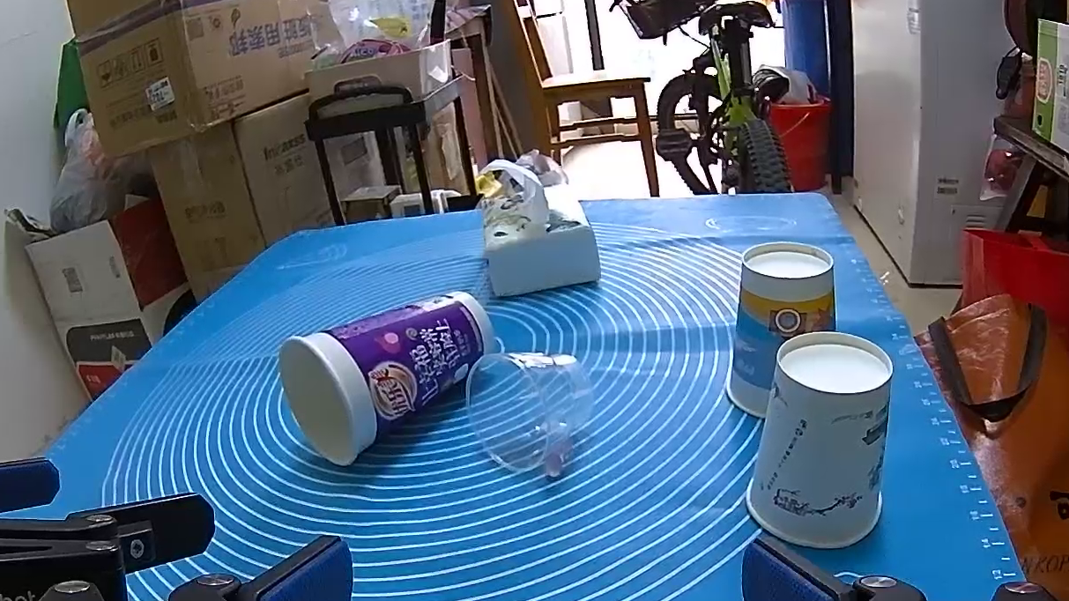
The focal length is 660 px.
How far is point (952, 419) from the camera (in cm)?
33.5
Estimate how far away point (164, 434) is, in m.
0.43
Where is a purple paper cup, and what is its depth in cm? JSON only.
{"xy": [350, 381], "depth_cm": 34.0}
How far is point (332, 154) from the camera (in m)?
1.07
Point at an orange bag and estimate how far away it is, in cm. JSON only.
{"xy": [1011, 381], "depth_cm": 59.6}
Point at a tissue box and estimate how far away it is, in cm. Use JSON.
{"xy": [526, 261], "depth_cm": 52.4}
